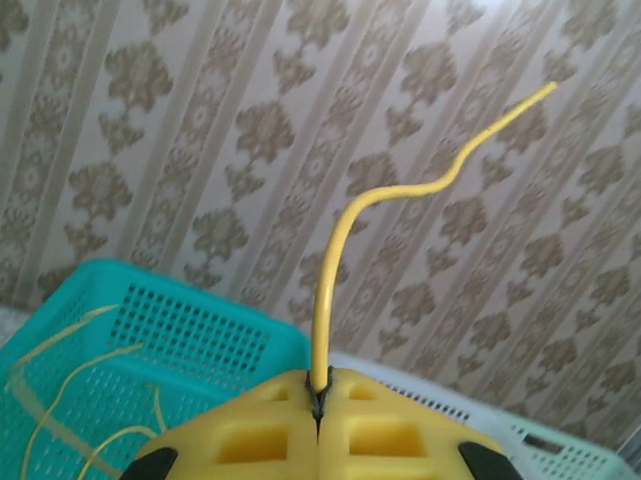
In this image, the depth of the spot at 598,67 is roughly 53.6 centimetres.
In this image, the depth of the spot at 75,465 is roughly 37.0 centimetres.
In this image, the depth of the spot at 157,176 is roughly 49.7 centimetres.
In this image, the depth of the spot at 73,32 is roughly 42.5 centimetres.
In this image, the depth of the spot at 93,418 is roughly 41.6 centimetres.
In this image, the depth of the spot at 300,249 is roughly 56.6 centimetres.
